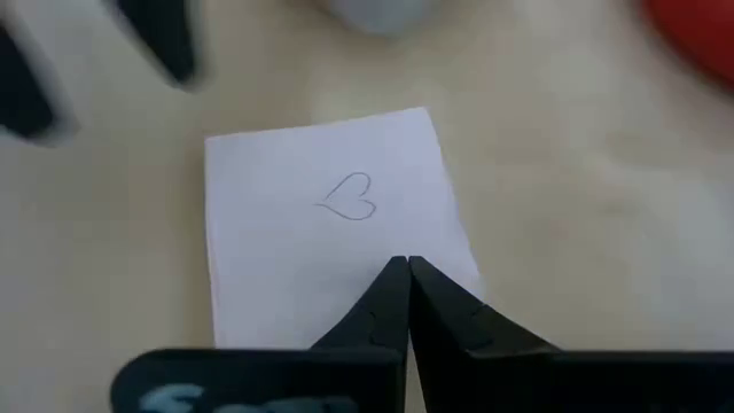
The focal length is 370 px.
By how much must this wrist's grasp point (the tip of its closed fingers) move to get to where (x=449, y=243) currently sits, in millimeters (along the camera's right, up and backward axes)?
(17, 7, -17)

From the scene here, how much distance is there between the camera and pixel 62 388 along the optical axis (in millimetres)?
111

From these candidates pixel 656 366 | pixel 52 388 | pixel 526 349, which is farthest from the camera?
pixel 52 388

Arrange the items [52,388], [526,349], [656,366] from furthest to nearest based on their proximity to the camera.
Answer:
[52,388] → [526,349] → [656,366]

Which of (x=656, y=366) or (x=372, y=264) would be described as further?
(x=372, y=264)

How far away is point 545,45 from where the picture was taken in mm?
156

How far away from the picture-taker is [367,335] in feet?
0.20

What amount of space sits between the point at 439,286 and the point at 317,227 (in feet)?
0.18

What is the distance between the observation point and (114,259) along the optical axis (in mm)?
123

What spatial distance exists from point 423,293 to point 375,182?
2.32 inches

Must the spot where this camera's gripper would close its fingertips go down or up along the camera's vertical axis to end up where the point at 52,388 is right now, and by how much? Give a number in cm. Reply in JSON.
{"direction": "down", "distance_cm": 3.6}

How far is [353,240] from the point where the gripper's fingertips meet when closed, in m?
0.03

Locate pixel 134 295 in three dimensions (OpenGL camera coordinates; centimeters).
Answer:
(-7.6, -2.8, -12.0)

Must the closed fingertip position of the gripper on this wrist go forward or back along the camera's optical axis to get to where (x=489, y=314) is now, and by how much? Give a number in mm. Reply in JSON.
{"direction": "back", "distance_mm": 39}

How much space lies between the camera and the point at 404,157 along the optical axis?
137 mm

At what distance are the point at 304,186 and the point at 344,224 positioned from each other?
0.02 meters

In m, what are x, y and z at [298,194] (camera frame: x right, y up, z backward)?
(-0.025, 0.005, -0.131)

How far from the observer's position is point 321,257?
0.409ft

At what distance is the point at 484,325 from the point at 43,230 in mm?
143

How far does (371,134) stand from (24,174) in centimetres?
12.3

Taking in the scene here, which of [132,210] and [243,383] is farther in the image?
[132,210]

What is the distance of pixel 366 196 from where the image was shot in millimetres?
132

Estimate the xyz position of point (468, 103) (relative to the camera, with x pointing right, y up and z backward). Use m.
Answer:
(0.039, 0.041, -0.145)

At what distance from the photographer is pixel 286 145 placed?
0.451ft

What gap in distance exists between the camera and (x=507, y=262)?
12.6 cm

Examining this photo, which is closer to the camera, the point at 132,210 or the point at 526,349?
the point at 526,349
